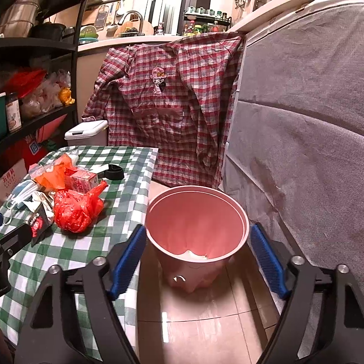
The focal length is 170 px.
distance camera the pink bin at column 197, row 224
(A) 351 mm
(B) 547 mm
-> B
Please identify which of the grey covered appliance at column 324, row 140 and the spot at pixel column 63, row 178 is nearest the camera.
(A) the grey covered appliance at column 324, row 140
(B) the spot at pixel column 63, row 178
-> A
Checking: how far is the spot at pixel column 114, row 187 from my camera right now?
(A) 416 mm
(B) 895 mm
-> A
